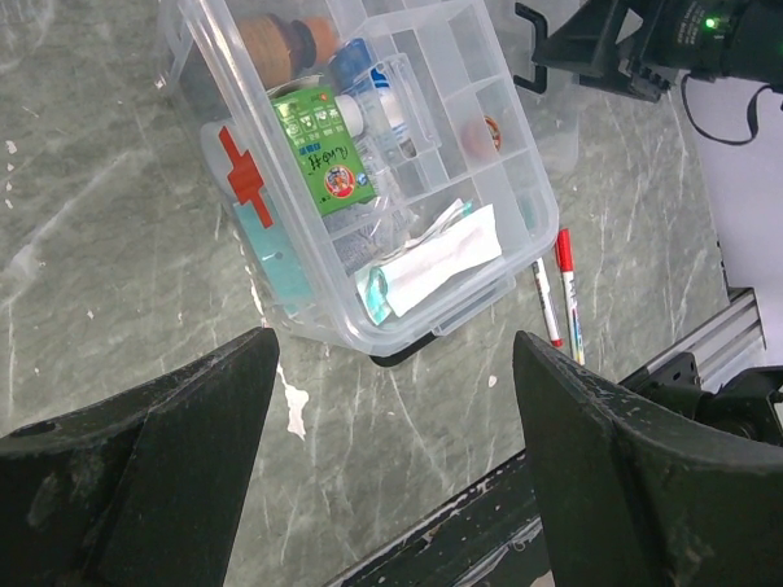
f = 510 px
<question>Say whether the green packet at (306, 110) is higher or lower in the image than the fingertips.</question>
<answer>Higher.</answer>
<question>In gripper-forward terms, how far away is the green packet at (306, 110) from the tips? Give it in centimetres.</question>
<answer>12.2 cm.</answer>
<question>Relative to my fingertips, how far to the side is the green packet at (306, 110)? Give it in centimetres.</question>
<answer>Left: 5.1 cm.</answer>
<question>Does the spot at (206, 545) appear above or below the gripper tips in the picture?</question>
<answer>Below.</answer>
